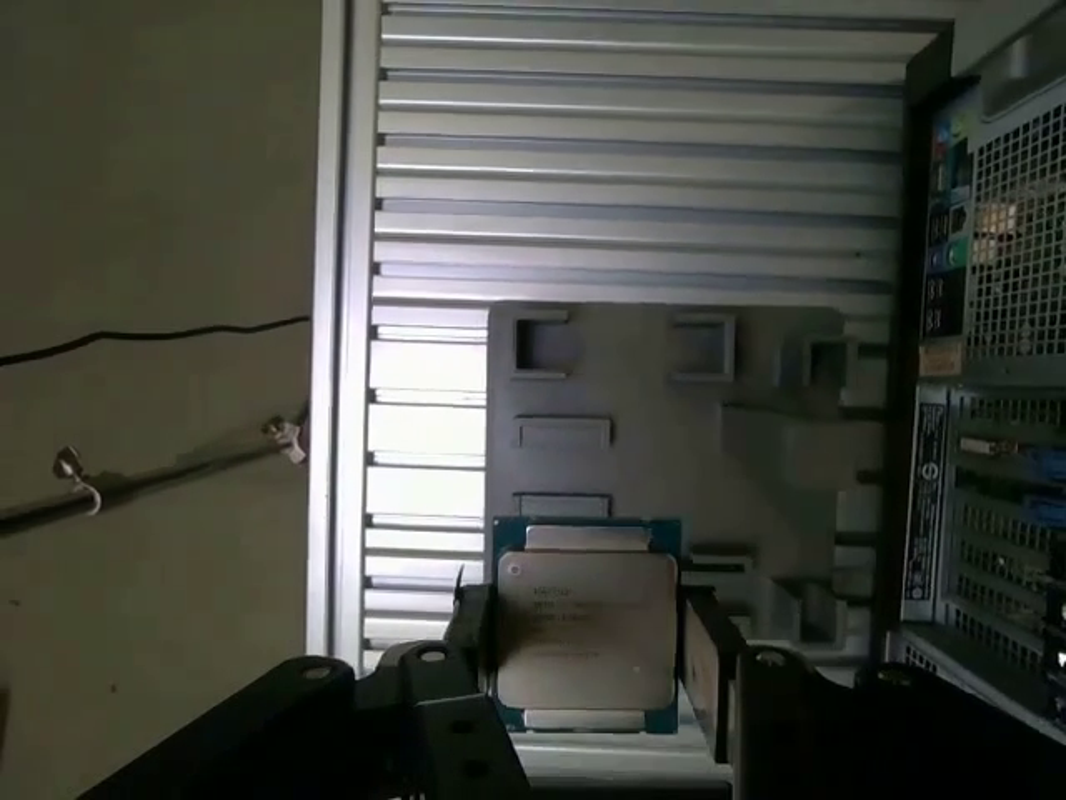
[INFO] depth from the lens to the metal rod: 53.4 cm
